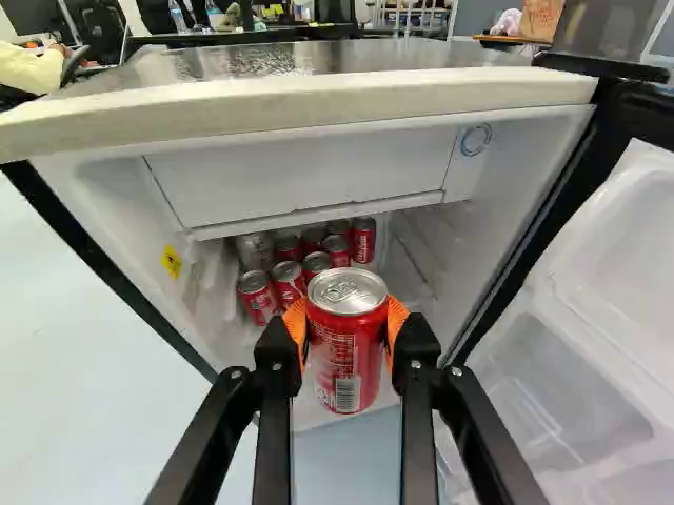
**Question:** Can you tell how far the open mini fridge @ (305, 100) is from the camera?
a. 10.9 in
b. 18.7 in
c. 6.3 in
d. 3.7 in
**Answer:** c

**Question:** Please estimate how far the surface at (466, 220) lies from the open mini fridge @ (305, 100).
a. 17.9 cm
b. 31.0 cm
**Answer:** b

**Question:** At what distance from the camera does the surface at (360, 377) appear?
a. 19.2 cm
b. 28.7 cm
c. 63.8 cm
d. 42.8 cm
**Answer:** a

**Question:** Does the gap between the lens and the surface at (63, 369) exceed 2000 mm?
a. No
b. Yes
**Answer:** a

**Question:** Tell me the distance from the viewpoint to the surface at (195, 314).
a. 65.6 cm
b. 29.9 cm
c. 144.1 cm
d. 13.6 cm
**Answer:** b

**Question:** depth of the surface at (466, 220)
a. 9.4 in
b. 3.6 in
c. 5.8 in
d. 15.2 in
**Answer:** d

